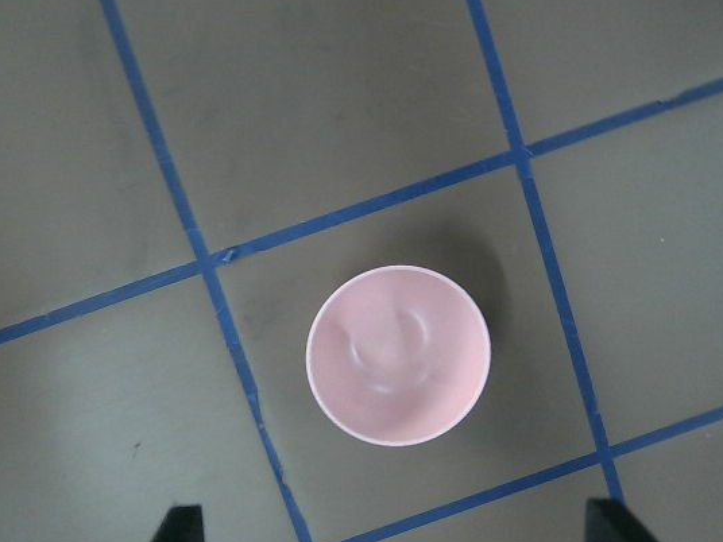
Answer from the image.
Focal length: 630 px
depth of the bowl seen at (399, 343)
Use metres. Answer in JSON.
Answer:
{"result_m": 0.444}
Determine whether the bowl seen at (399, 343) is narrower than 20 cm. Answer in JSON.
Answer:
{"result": true}
